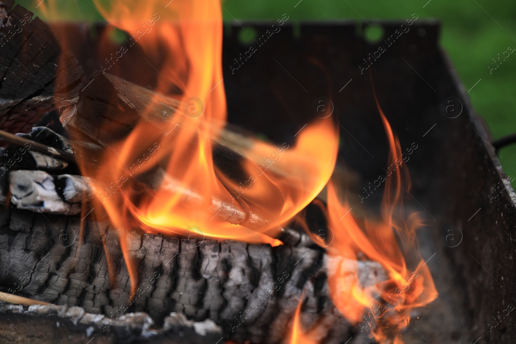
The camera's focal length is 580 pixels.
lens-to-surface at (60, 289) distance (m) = 0.497
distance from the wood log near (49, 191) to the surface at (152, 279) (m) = 0.117
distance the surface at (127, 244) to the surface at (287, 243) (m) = 0.147
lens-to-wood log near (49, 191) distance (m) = 0.468
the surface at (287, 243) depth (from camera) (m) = 0.542
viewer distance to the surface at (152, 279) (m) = 0.510
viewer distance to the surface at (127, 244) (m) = 0.499
